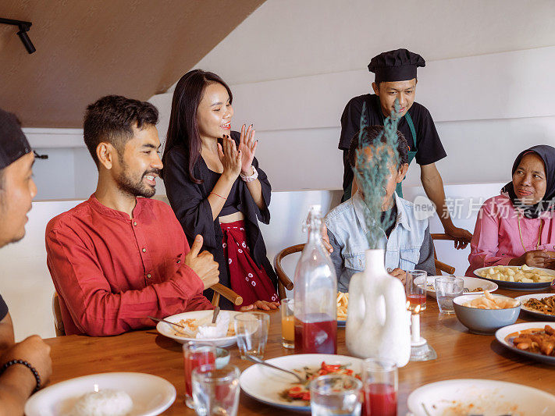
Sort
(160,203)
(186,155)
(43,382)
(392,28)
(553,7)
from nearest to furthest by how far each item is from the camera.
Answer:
(43,382)
(160,203)
(186,155)
(553,7)
(392,28)

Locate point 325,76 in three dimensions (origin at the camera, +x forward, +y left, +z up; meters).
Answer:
(5.05, -0.43, 1.18)

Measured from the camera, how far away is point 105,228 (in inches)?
73.0

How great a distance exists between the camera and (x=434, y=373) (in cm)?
122

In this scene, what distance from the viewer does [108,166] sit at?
6.25 feet

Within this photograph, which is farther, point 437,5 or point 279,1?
point 279,1

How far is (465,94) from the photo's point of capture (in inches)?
168

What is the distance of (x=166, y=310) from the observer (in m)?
1.67

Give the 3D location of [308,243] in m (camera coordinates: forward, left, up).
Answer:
(1.29, -0.07, -0.08)

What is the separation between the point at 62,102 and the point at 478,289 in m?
4.95

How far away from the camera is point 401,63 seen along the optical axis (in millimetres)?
2873

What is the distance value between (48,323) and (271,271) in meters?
1.23

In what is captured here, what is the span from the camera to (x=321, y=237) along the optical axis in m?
1.30

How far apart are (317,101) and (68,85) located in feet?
7.93

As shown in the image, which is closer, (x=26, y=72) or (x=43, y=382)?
(x=43, y=382)

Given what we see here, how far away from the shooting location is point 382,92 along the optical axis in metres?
2.97

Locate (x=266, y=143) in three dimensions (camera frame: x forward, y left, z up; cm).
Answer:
(558, 11, 64)

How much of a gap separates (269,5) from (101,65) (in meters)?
1.71

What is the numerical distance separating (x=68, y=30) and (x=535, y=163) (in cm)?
377

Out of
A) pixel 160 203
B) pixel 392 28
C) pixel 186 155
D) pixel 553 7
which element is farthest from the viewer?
pixel 392 28

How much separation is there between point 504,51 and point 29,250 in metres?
3.44

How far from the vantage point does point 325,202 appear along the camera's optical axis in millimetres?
3439

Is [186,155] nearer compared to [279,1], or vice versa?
[186,155]
